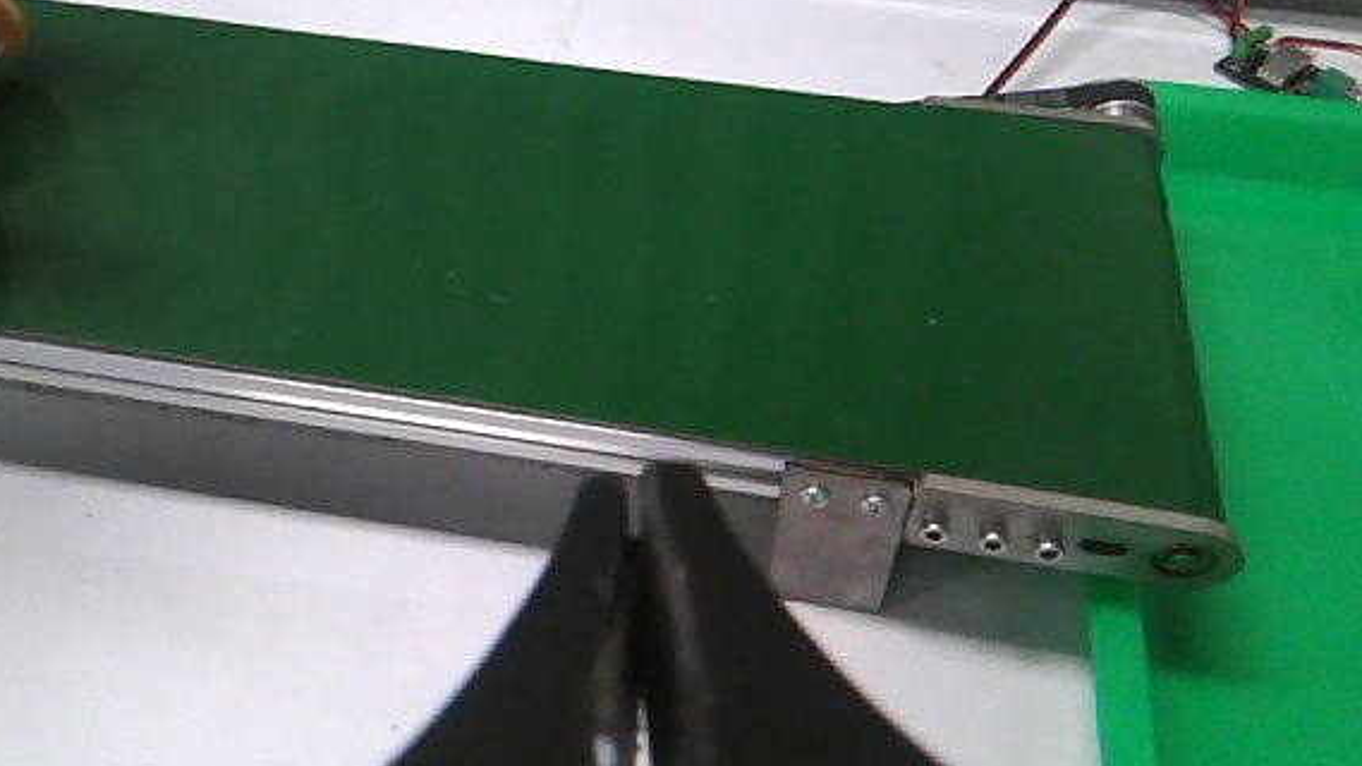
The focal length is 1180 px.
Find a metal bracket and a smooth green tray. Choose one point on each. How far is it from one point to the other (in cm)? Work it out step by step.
Metal bracket: at (841, 518), depth ~ 31.6 cm
Smooth green tray: at (1267, 676), depth ~ 33.6 cm
Gap in the image plane ~ 13.3 cm
Depth gap = 33.6 - 31.6 = 2.0 cm
Total distance = sqrt(gap in the image plane**2 + depth gap**2) = sqrt(13.3**2 + 2.0**2) = 13.4 cm
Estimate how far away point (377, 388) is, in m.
0.322
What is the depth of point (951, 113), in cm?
39.9
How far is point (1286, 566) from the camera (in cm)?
35.8
